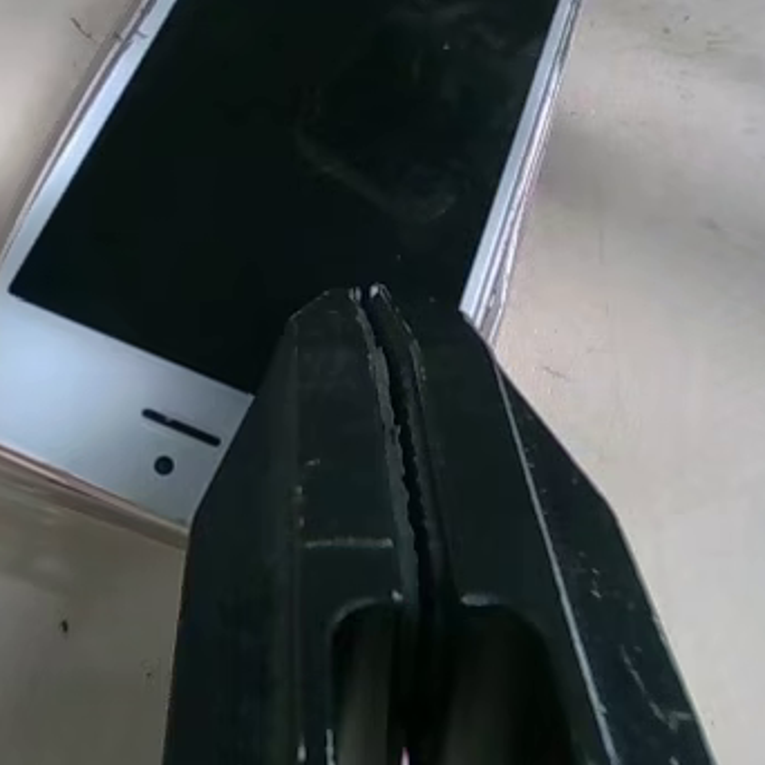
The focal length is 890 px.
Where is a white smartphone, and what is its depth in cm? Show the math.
Position in the image: (312, 119)
Opposite edges: (104, 61), (505, 269)
Size in pixels = √((505 − 104)² + (269 − 61)²) = 452 px
Actual size ≈ 6.3 cm
Depth = focal length × actual size / size in pixels = 890 × 6.3 / 452 = 12.4 cm
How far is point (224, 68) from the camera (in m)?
0.12
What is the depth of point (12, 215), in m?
0.12
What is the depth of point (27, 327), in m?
0.10
